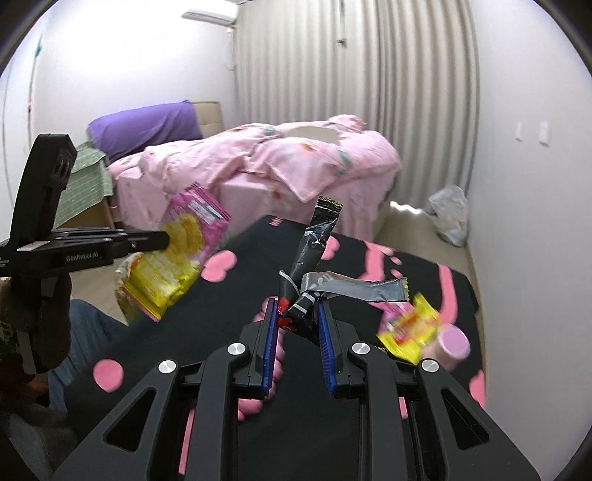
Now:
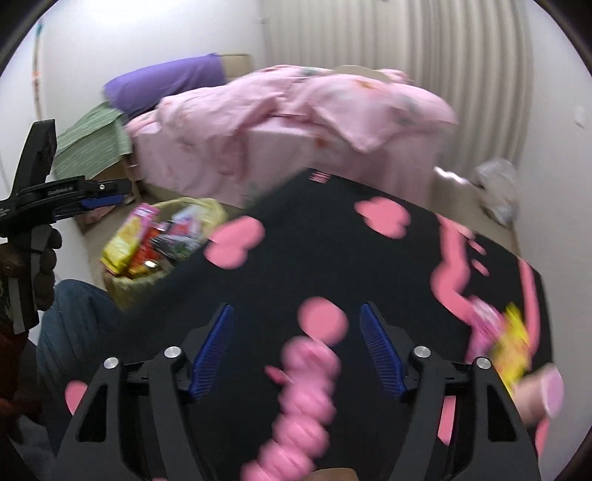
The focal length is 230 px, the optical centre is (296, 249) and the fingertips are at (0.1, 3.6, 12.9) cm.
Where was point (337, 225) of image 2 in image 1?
[286, 254]
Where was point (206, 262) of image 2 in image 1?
[201, 279]
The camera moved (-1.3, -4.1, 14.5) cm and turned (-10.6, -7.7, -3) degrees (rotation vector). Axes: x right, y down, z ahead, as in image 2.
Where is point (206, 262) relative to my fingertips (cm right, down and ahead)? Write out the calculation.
In image 1: (201, 279)
Lens distortion: too large to triangulate
Depth ≈ 25.0 cm
Right of the camera ≈ -10.4 cm
Down from the camera ≈ 1.5 cm
Offset = (right, down, depth) - fingertips = (-10.4, 1.5, 25.0) - (0.1, 3.6, 12.9) = (-10.5, -2.1, 12.1) cm
Would closing now pinch that exact spot? no
